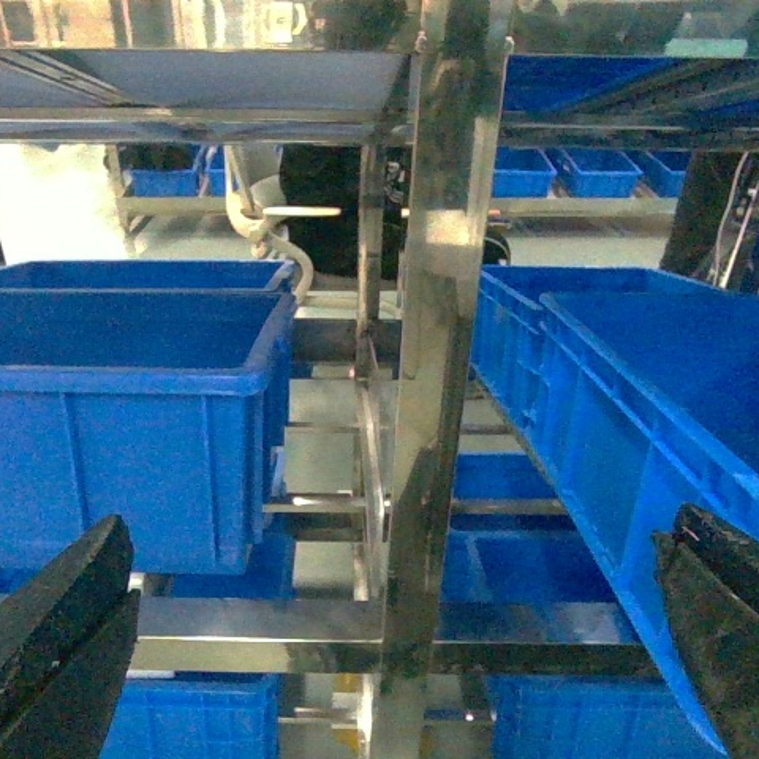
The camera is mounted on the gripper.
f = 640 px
Along the gripper frame's vertical axis, how far is the shiny steel bar at 462,67 from where the gripper points? Use centimetres. Answer: Roughly 5.4 cm up.
right shift needed to reach the shiny steel bar at 462,67? True or false? Answer: true
How far is the blue crate at 2,419 laterally from where the fingertips are? Use centimetres. Answer: Roughly 25.5 cm left.
Is the gripper going to be short of the shiny steel bar at 462,67 even after moving 40 cm in the direction it points? True or false? Answer: false
